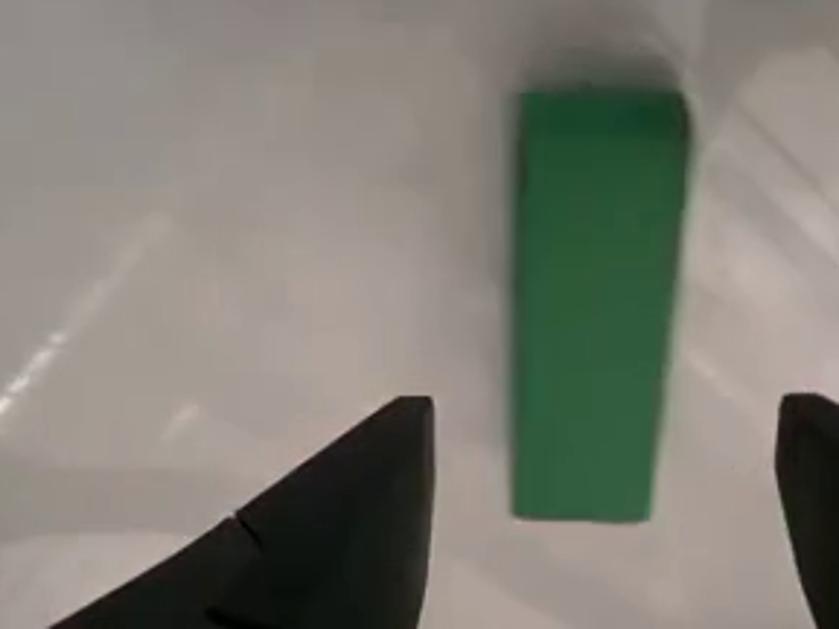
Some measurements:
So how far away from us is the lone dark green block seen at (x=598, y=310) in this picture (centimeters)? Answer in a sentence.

From the viewpoint of this photo, the lone dark green block seen at (x=598, y=310) is 14.5 cm away.

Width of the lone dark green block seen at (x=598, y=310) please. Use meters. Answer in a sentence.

A gripper closing on the lone dark green block seen at (x=598, y=310) needs an opening of about 0.025 m.

